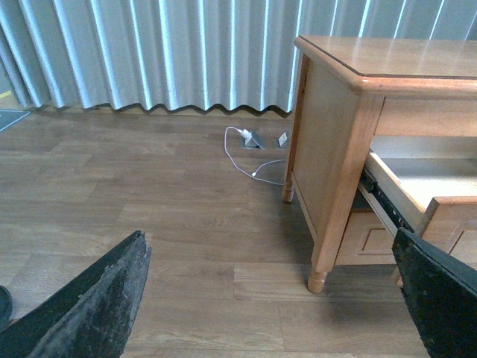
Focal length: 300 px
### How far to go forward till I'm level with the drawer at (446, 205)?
18.9 cm

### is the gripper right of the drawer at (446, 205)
no

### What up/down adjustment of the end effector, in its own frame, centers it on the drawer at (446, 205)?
down 11.6 cm

